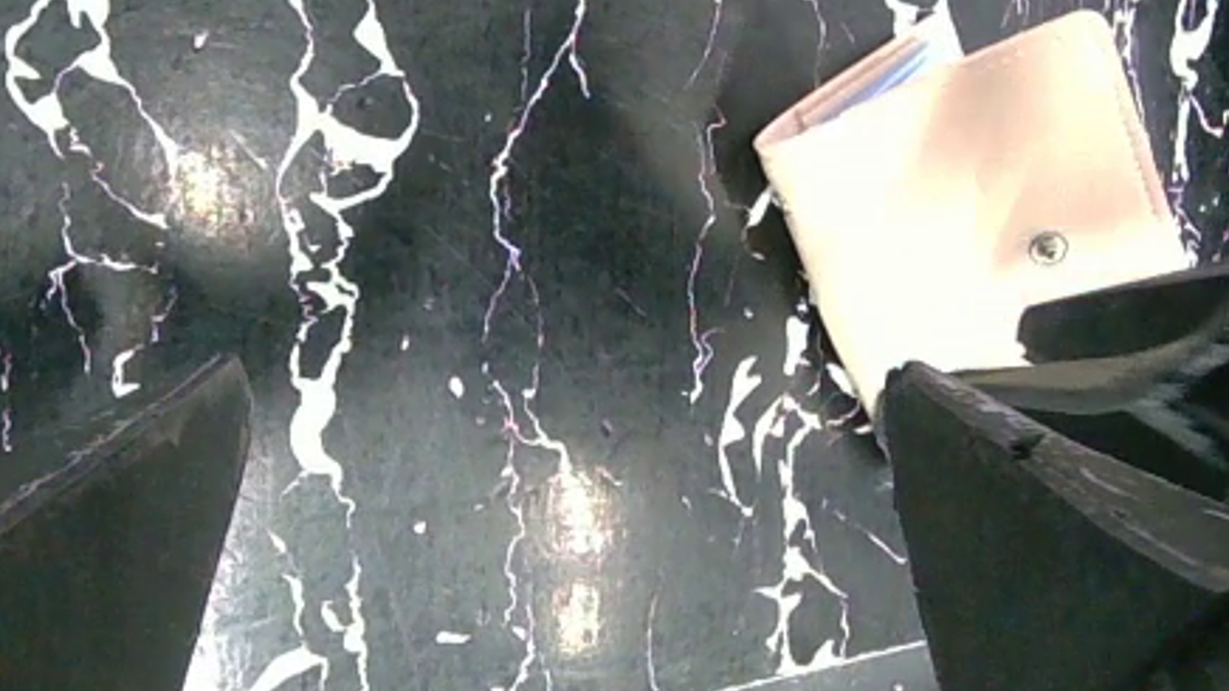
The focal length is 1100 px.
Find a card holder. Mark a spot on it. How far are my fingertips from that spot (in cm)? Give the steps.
Where the fingertips would meet: pixel (559, 378), depth ≈ 14.9 cm
Card holder: pixel (968, 196), depth ≈ 25.1 cm
Ahead = object depth − fingertip depth = 25.1 − 14.9 = 10.2 cm
Right of the fingertips ≈ 9.2 cm
Down from the fingertips ≈ -2.8 cm
Distance = √(ahead² + right² + down²) = √(10.2² + 9.2² + (-2.8)²) = 14.0 cm
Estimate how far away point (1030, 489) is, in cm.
10.1
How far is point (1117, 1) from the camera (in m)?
0.335
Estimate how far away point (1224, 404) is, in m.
0.143
